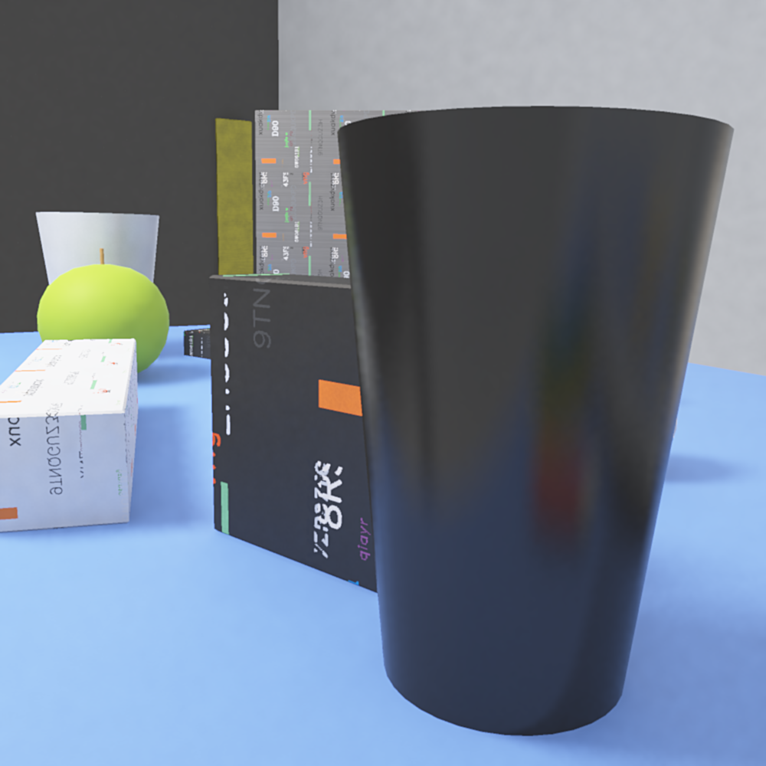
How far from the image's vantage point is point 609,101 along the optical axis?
9.143 feet

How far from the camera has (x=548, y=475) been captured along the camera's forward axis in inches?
5.45

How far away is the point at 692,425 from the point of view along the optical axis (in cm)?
41.8

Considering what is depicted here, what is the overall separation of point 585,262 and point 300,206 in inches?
26.04

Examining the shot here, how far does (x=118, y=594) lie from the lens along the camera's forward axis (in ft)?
0.690

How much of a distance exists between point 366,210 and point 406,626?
8.2 cm

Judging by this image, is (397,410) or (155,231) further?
(155,231)

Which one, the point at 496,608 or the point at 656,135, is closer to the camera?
the point at 656,135

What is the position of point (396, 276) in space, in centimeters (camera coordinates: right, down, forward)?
(0.2, -1.9, 14.0)

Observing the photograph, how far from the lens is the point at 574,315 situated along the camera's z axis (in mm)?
131

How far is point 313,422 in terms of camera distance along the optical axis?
8.66 inches

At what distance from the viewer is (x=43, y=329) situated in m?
0.484

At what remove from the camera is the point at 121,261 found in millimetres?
561

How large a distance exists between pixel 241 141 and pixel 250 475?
3504 mm

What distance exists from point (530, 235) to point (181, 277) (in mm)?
3433

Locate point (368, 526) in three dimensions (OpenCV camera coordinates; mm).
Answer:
(-4, 38, 212)
